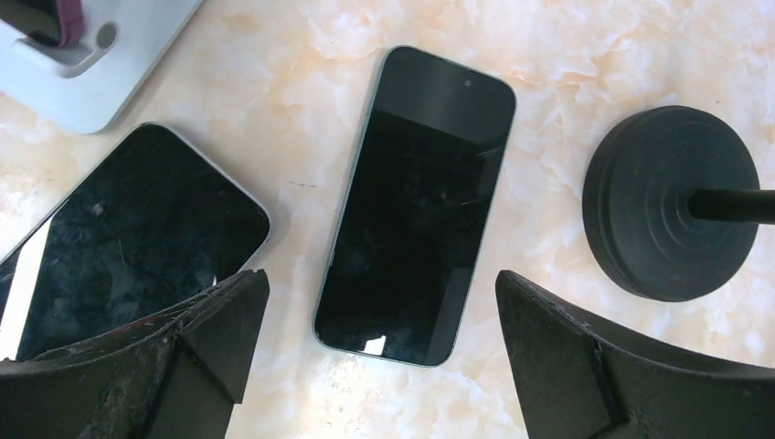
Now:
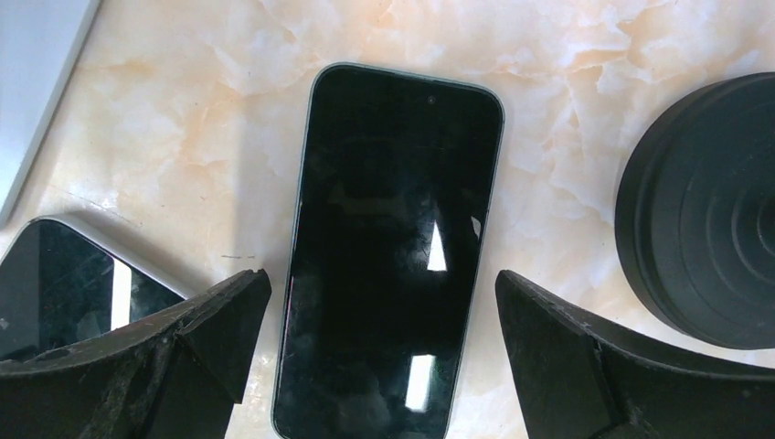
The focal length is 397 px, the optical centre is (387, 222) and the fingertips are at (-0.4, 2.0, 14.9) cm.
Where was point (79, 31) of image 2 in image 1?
out of view
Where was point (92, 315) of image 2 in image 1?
[179, 212]
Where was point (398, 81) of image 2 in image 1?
[445, 66]
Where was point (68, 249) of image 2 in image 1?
[170, 151]
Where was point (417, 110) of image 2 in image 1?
[457, 89]
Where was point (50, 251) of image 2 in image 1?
[154, 152]
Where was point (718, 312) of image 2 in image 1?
[650, 265]
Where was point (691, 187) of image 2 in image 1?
[636, 173]
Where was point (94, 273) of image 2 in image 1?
[188, 175]
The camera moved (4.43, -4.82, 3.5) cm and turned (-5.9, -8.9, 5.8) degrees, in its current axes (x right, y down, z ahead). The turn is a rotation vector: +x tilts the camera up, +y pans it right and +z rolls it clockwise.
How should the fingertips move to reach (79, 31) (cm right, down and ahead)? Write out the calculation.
Match in image 1: out of view, so can't triangulate
Depth by eye ≈ 13.4 cm
Right of the camera ≈ -10.6 cm
Down from the camera ≈ -6.5 cm
From the fingertips = (right, down, depth) - fingertips = (-10.6, -6.5, 13.4) - (-0.4, 2.0, 14.9) = (-10.2, -8.5, -1.5) cm
Between the fingers? no
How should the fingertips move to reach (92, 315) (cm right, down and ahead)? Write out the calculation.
Match in image 1: (179, 212)
Lens distortion: small
Without the rotation = (179, 212) rotated by (5.9, 8.9, -5.8) degrees = (249, 190)
Shift in x = 249 - 92 = 157 px
Pixels from centre = 249 - 387 = -138 px
Depth = (focal length × move right - pixels from centre × move ahead) / shift = (397 × 4.43 - (-138) × 3.5) / 157 = (1758.71 - (-483)) / 157 = 2241.71 / 157 = 14.3 cm
Right of the camera ≈ -10.8 cm
Down from the camera ≈ 3.4 cm
From the fingertips = (right, down, depth) - fingertips = (-10.8, 3.4, 14.3) - (-0.4, 2.0, 14.9) = (-10.4, 1.4, -0.6) cm
Between the fingers? no
